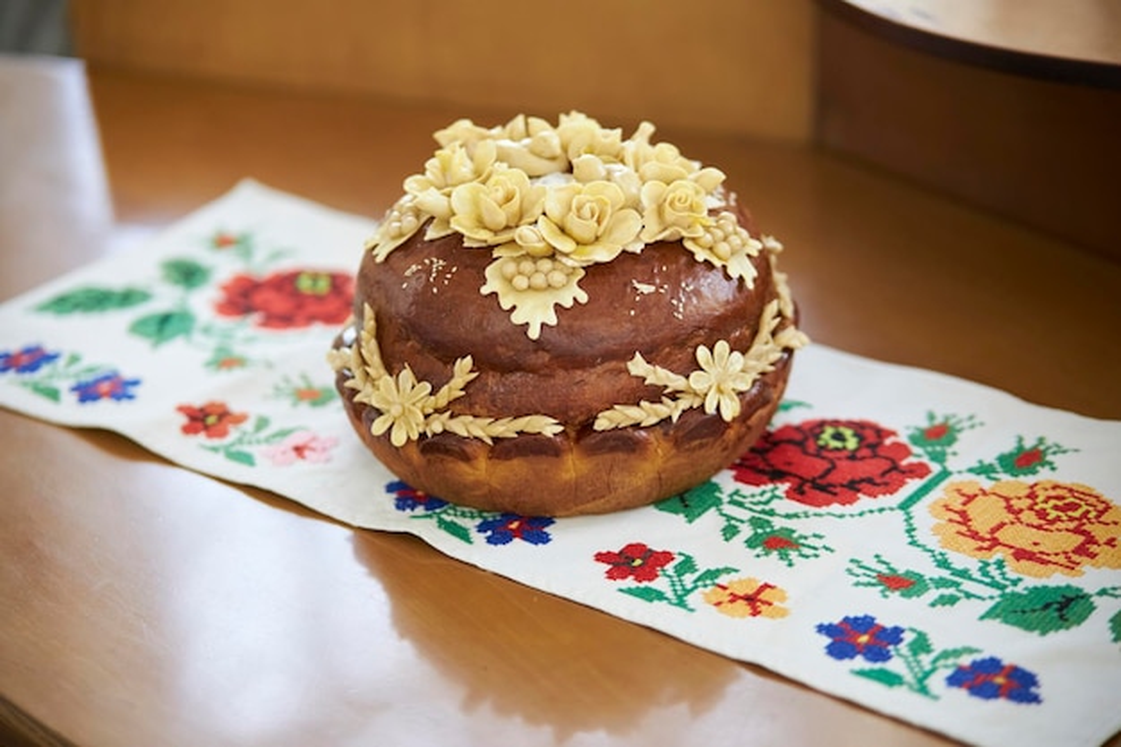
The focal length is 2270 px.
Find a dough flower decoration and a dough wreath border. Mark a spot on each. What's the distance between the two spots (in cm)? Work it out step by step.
Dough flower decoration: at (564, 205), depth ≈ 125.9 cm
Dough wreath border: at (679, 391), depth ≈ 127.4 cm
Offset in the image plane ≈ 12.2 cm
Depth offset = 127.4 − 125.9 = 1.5 cm
Distance = √(offset in the image plane² + depth offset²) = √(12.2² + 1.5²) = 12.3 cm
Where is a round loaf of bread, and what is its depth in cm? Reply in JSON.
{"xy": [563, 321], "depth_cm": 125.0}
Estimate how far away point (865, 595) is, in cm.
122.9
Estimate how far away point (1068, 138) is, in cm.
156.7
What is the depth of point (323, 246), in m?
1.694
